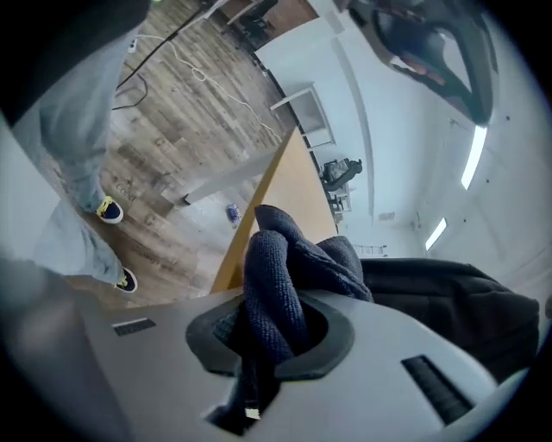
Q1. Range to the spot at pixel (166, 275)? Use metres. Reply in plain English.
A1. The spot at pixel (166, 275) is at a depth of 0.573 m.

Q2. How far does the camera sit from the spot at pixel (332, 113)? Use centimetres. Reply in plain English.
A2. The spot at pixel (332, 113) lies at roughly 214.1 cm from the camera.

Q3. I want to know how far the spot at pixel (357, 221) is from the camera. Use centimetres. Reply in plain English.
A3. The spot at pixel (357, 221) appears at a camera distance of 452.4 cm.

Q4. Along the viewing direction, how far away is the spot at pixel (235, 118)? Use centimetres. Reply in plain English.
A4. The spot at pixel (235, 118) lies at roughly 111.5 cm from the camera.

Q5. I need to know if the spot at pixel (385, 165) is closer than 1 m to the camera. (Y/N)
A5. N

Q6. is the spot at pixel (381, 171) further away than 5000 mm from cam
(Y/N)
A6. N

